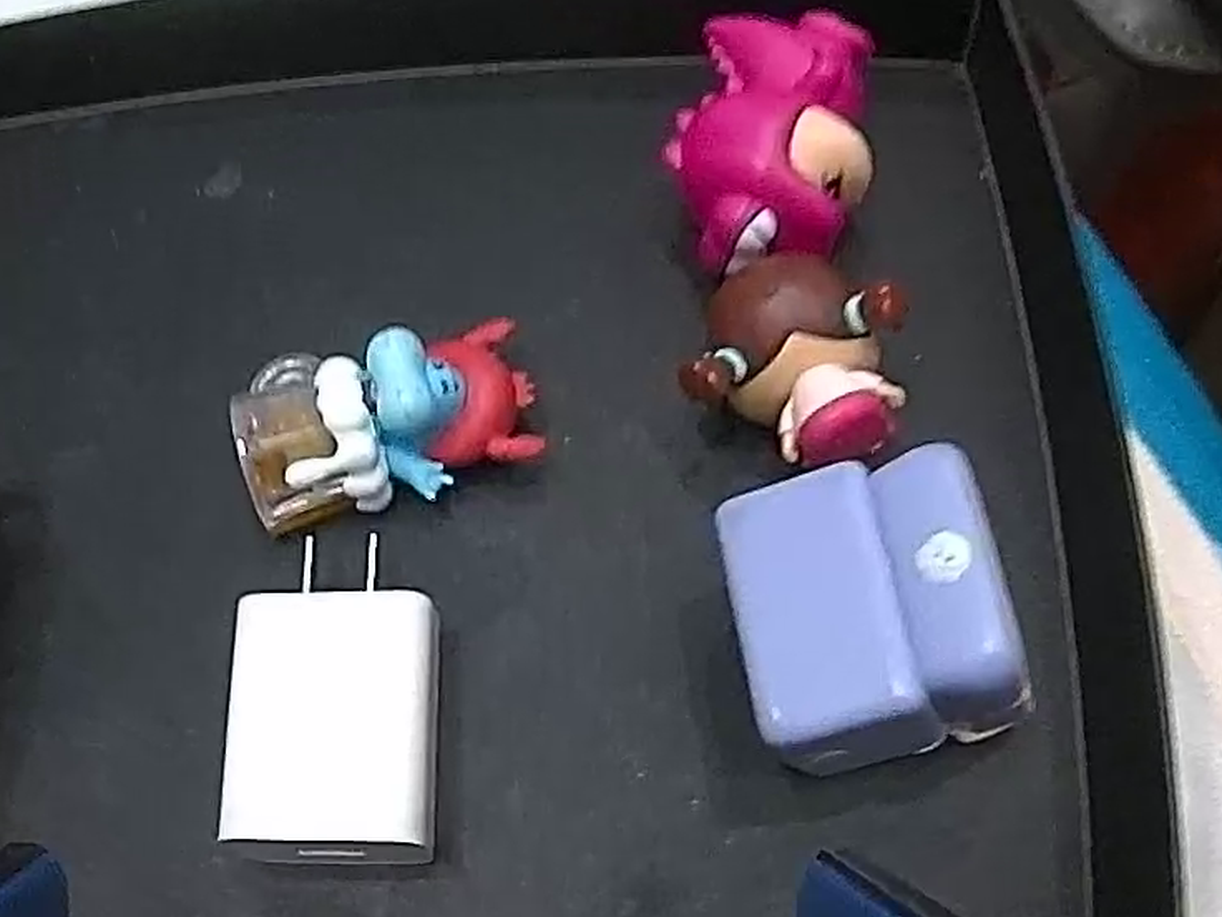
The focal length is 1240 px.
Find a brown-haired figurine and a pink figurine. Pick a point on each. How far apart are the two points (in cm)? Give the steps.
Brown-haired figurine: pixel (794, 338), depth ~ 22.3 cm
Pink figurine: pixel (767, 158), depth ~ 23.3 cm
Offset in the image plane ~ 3.9 cm
Depth offset = 23.3 - 22.3 = 1.0 cm
Distance = sqrt(offset in the image plane**2 + depth offset**2) = sqrt(3.9**2 + 1.0**2) = 4.0 cm
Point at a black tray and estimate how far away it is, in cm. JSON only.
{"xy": [75, 226], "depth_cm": 29.6}
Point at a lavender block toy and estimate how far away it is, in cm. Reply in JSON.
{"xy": [877, 630], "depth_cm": 18.5}
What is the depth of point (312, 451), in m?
0.24
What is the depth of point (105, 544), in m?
0.26
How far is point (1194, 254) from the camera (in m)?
0.48
